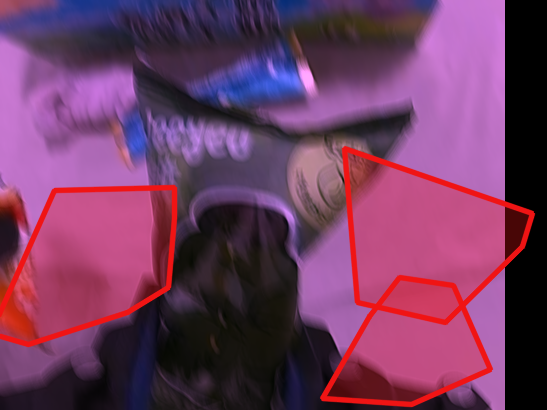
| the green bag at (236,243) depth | 8 centimetres |
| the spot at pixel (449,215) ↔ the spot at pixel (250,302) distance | 24 centimetres |
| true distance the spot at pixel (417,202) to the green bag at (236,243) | 23 centimetres |
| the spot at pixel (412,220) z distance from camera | 27 centimetres |
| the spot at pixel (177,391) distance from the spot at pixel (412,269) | 23 centimetres |
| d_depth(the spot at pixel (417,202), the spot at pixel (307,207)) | 19 centimetres |
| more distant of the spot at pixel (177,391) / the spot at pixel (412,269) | the spot at pixel (412,269) |
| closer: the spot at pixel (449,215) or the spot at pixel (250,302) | the spot at pixel (250,302) |
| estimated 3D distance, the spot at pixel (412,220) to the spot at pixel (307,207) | 22 centimetres |
